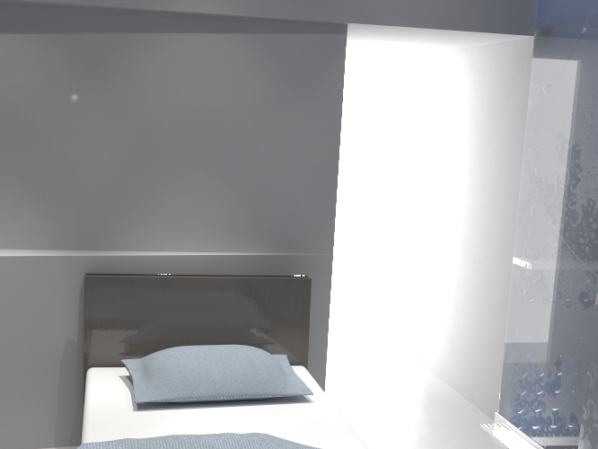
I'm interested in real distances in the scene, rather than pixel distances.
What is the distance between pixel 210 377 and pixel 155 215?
0.94 m

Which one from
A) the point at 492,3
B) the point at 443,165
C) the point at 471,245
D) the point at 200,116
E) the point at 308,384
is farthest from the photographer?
the point at 443,165

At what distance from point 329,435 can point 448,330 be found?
2.19m

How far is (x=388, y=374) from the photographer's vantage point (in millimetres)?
5004

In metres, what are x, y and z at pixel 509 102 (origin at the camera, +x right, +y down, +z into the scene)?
(1.09, -0.63, 4.26)

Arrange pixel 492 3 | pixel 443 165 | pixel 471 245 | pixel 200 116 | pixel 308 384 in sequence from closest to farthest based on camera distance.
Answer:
pixel 308 384 → pixel 200 116 → pixel 492 3 → pixel 471 245 → pixel 443 165

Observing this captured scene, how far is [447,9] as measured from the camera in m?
3.88

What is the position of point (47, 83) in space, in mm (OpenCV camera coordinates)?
(-1126, -634, 3503)

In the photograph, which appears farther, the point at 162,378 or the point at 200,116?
the point at 200,116

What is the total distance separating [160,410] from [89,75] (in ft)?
5.07

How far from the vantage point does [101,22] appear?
3.53m

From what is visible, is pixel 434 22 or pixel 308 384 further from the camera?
pixel 434 22

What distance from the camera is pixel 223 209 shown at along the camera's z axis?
3773 mm

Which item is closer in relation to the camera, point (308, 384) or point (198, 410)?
point (198, 410)

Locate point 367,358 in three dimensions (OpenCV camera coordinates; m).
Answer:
(0.45, 0.89, 5.32)

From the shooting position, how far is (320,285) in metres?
3.93

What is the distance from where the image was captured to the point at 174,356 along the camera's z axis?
3.19 metres

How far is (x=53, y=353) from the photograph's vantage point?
3.52 metres

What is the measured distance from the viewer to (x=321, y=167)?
3.86 meters

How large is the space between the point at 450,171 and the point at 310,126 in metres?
1.42

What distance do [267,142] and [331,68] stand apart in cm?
46

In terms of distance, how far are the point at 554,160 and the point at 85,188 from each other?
2170 mm

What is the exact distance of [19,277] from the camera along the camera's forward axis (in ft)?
11.2
